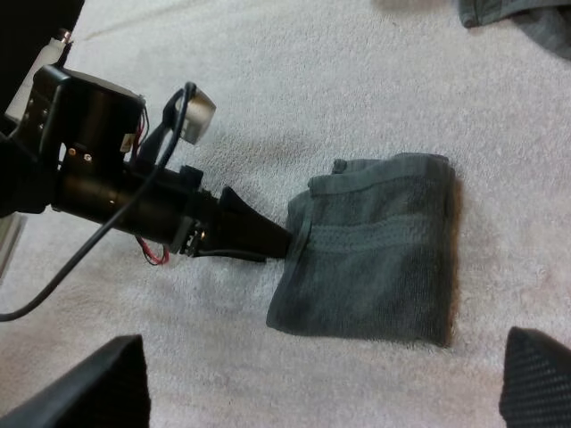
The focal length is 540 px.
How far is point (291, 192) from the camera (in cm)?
51.9
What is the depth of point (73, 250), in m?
0.650
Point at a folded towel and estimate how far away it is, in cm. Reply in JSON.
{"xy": [384, 259], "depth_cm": 42.7}
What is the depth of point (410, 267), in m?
0.411
